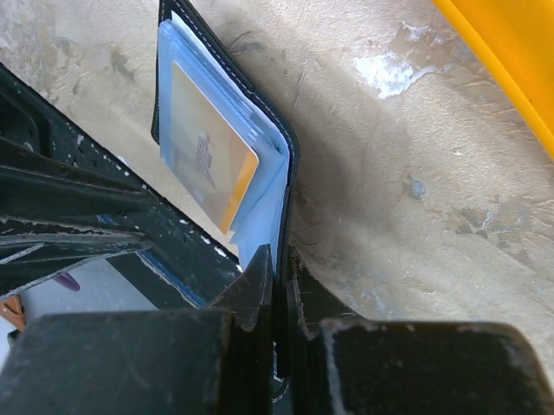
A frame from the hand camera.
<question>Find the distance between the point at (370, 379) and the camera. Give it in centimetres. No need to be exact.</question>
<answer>3 centimetres.</answer>
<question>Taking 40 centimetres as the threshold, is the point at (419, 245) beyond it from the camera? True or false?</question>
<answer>False.</answer>
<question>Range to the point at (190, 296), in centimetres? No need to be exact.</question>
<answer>26 centimetres or so.</answer>
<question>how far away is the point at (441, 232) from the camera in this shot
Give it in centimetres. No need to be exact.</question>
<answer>14 centimetres from the camera.</answer>
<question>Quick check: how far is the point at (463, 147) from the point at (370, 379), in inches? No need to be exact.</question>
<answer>Estimated: 5 inches.</answer>
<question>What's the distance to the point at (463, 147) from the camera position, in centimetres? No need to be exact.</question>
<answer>13 centimetres, roughly.</answer>
